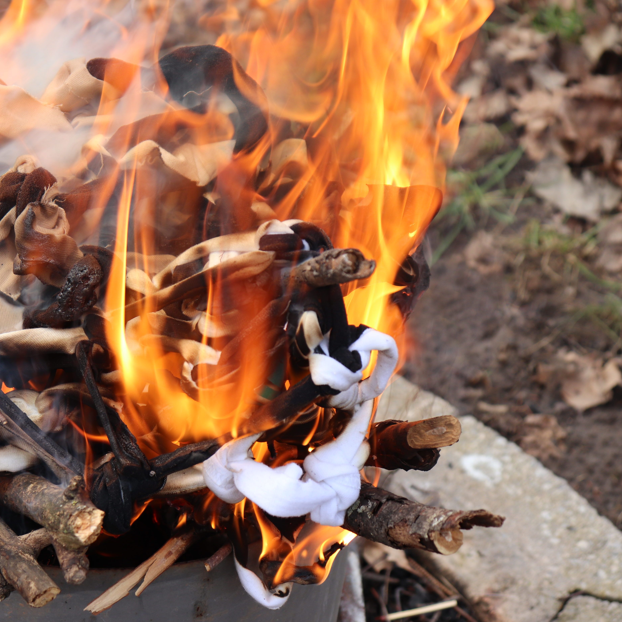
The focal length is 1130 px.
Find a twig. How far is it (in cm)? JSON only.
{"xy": [145, 571], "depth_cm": 91.2}
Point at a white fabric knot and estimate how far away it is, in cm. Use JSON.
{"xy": [293, 480], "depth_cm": 86.9}
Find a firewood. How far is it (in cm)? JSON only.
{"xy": [411, 523], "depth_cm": 86.1}
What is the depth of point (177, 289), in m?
0.949
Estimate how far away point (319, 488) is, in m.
0.876
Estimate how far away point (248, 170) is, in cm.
108.7
